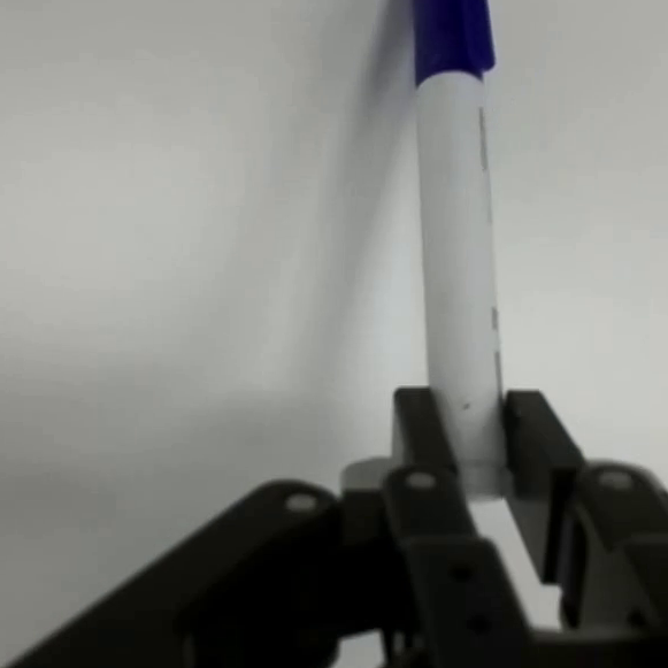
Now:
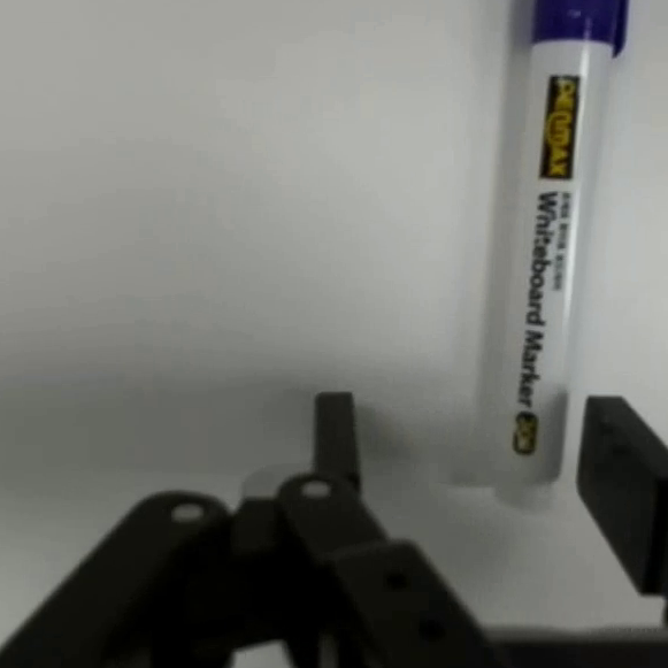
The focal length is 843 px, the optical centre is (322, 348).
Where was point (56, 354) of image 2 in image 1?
out of view
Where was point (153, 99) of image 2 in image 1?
out of view
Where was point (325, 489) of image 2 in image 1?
on the gripper
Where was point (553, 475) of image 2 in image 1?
moved
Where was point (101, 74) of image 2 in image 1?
out of view
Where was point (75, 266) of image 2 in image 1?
out of view
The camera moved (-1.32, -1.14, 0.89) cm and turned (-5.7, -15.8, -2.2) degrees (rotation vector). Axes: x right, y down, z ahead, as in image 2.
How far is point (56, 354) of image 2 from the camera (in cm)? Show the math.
Same point in image 1: out of view, so can't triangulate
Estimated depth ≈ 15.8 cm
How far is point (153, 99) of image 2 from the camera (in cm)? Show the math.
Same point in image 1: out of view, so can't triangulate
Estimated depth ≈ 15.3 cm
